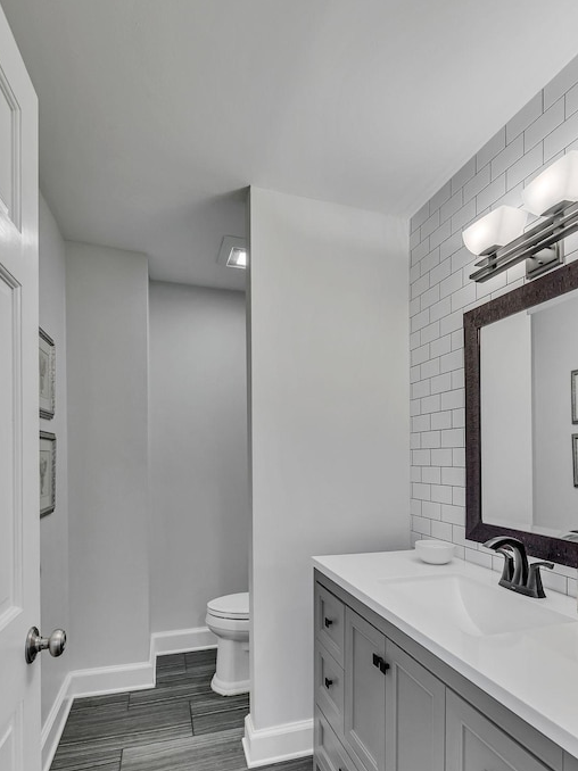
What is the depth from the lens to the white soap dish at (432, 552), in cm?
185.9
